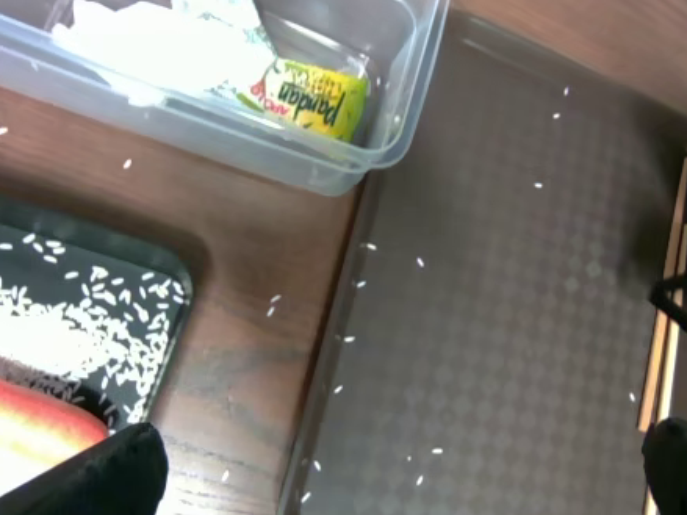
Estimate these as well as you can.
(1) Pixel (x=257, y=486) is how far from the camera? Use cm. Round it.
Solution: Somewhere near 31 centimeters.
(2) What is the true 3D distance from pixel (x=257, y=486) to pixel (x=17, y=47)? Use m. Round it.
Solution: Somewhere around 0.26 meters.
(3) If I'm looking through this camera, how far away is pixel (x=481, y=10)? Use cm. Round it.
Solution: I'd say 41 centimeters.
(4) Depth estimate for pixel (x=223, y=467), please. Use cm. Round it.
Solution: Estimated at 31 centimeters.
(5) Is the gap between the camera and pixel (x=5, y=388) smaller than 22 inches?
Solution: yes
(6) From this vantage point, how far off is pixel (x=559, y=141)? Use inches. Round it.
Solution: It's roughly 15 inches from the lens.
